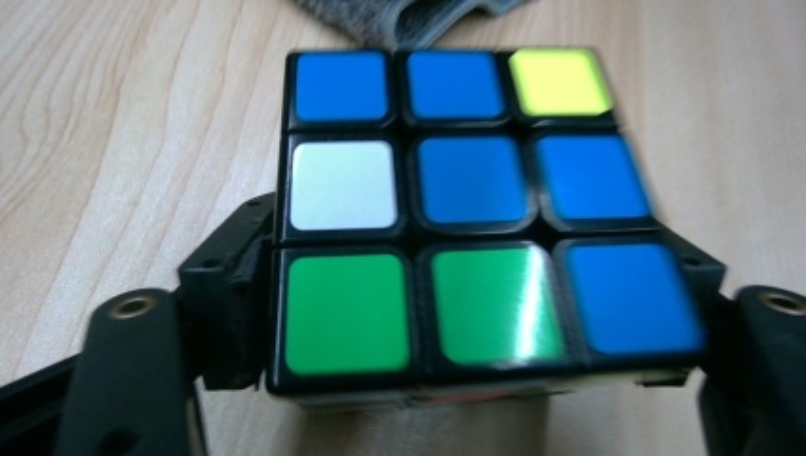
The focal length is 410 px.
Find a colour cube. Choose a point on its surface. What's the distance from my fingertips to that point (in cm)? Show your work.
Where the fingertips would meet: at (439, 235), depth: about 11.2 cm
Colour cube: at (479, 280), depth: about 6.3 cm
Ahead = object depth - fingertip depth = 6.3 - 11.2 = -4.9 cm
Right of the fingertips: about 0.2 cm
Down from the fingertips: about 0.6 cm
Total distance = sqrt(ahead^2 + right^2 + down^2) = sqrt((-4.9)^2 + 0.2^2 + 0.6^2) = 4.9 cm
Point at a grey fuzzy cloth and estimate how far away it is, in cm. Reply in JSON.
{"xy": [392, 23], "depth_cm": 13.2}
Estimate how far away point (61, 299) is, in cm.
10.5
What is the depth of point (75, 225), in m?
0.114
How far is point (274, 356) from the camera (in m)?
0.058
